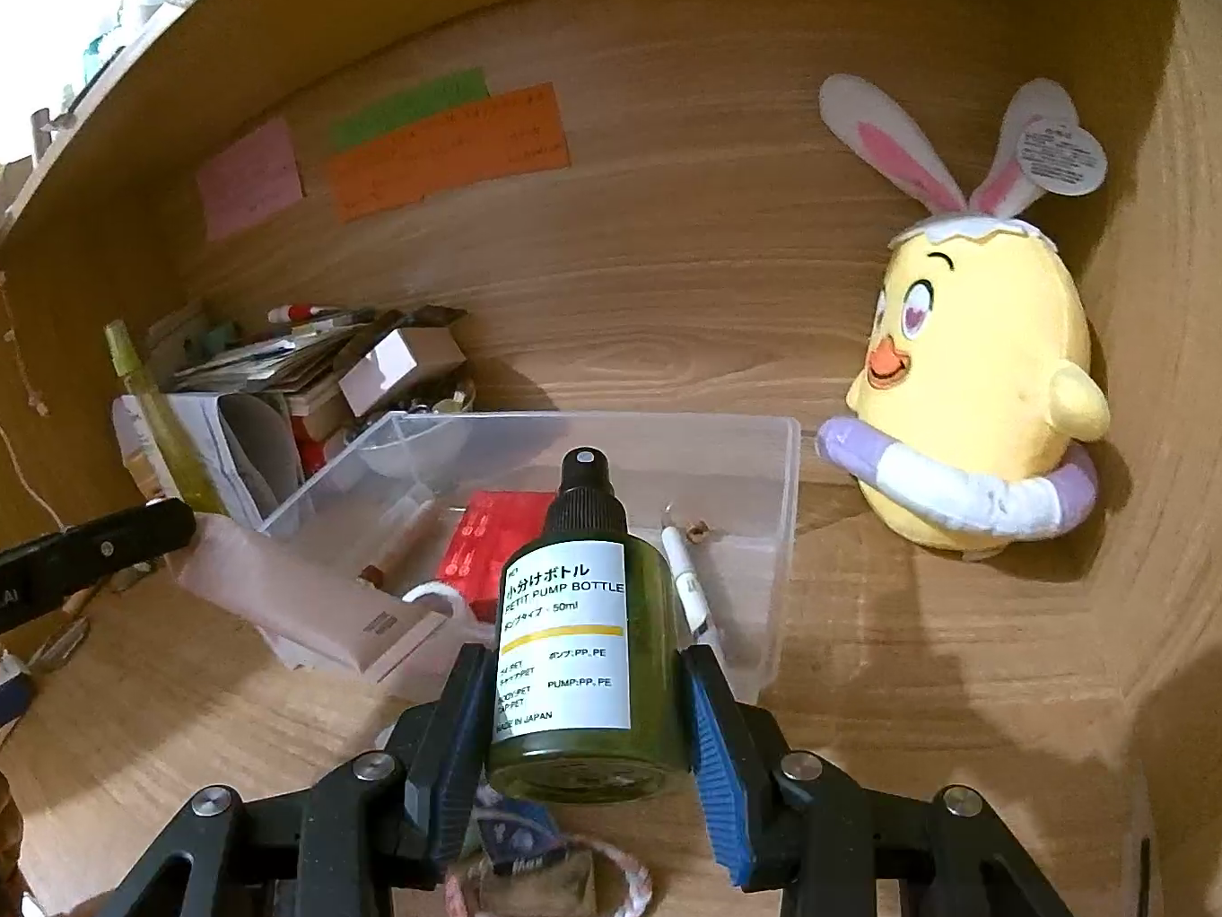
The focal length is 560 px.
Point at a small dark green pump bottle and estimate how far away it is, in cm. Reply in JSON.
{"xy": [589, 712], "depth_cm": 9.0}
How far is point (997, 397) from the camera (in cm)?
18.3
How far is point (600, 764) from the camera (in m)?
0.088
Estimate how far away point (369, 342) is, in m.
0.369
